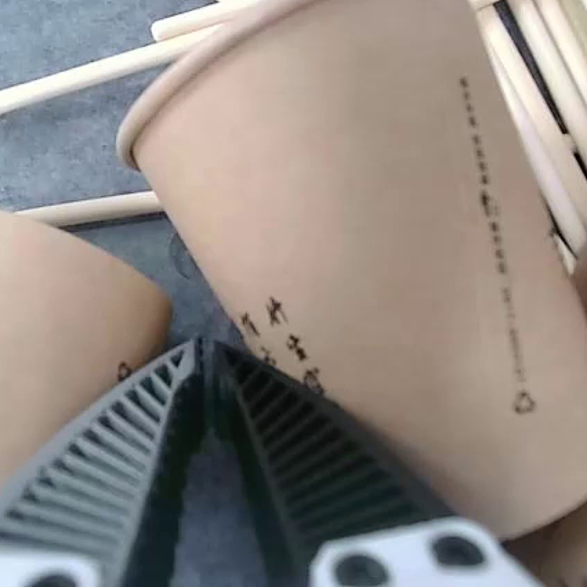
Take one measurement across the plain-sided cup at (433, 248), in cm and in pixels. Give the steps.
Actual size ≈ 5.9 cm
Edge pixels: (233, 318), (547, 210)
Apparent size = sqrt((547 - 233)^2 + (318 - 210)^2) = 332 px
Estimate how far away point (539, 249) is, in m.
0.10
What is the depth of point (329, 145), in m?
0.10
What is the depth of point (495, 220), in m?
0.10
